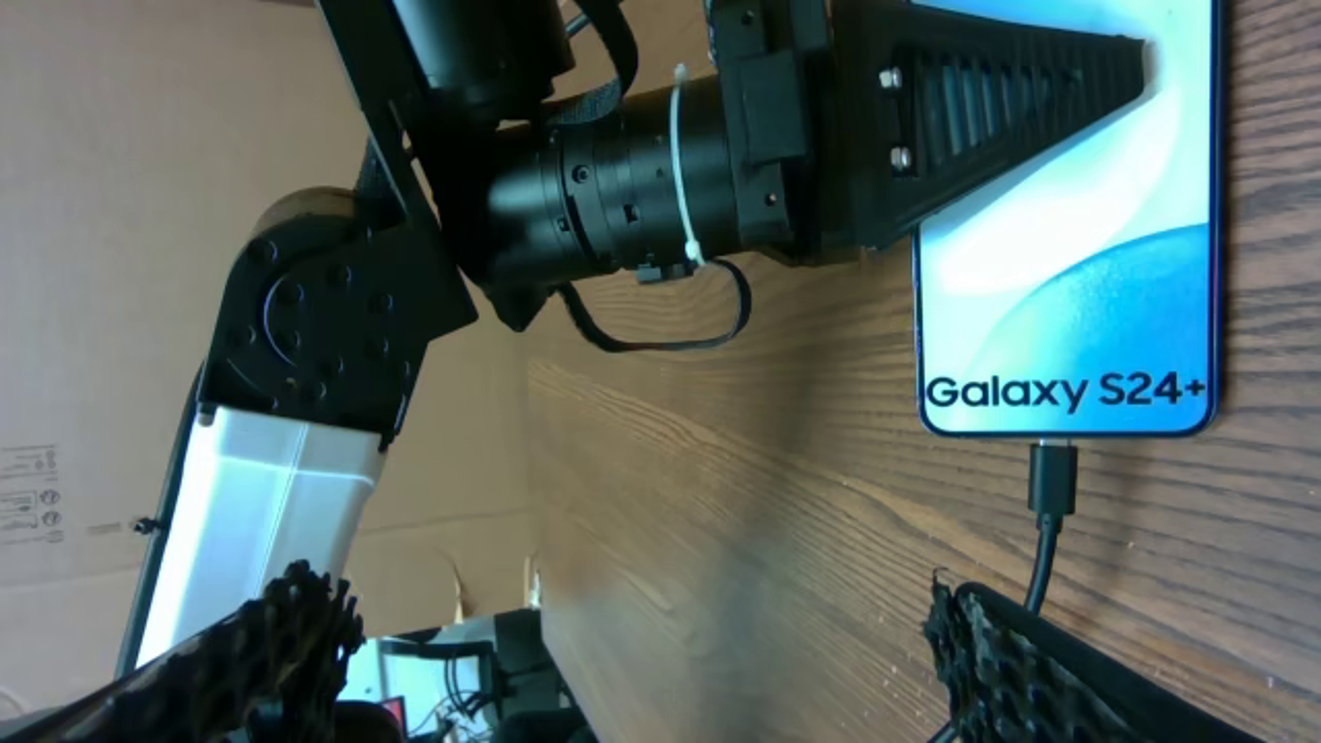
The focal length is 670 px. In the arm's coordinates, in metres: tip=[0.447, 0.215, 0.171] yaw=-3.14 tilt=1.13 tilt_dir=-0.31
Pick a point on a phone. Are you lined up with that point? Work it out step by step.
Phone: at (1066, 265)
Going straight down, the gripper lands at: (1283, 461)
Offset right in the image ≈ -0.042 m
Offset up in the image ≈ 0.051 m
Image right, in the arm's axes = (cos(yaw), sin(yaw)) = (cos(-3.14), sin(-3.14)) = (-1.000, -0.002)
Image up, in the arm's axes = (-sin(yaw), cos(yaw)) = (0.002, -1.000)
Move = offset right × image right + offset up × image up = -0.042 × (-1.000, -0.002) + 0.051 × (0.002, -1.000) = (0.042, -0.051) m
Target = tip + move = (0.447, 0.215) + (0.042, -0.051) = (0.489, 0.164) m
Distance to move = √(0.042² + (-0.051)²) = 0.066 m
Lined up (within 0.02 m)? 0.066 ≥ 0.02, so no
